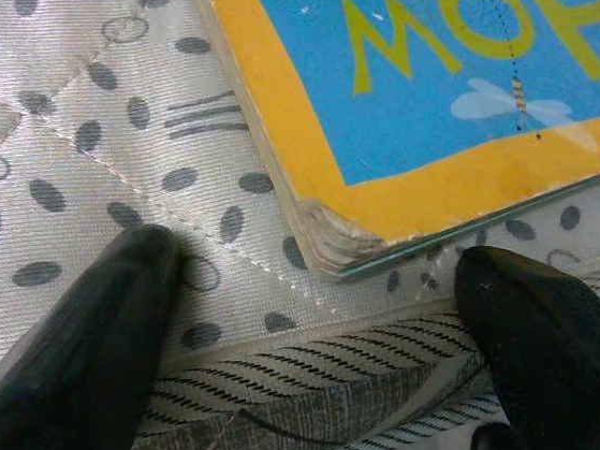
[request] Between the surface at 393,380 and the surface at 179,236, what's the distance?
[reply] ~57 millimetres
[request] From where the camera is, is the surface at 568,353 the more distant one compared to the surface at 374,202?
[reply] No.
[request] Tell me if the surface at 353,271 is beyond 150 millimetres from the camera.
[reply] No.
[request] Find out if the surface at 360,377 is farther than 200 millimetres from the camera
[reply] No.
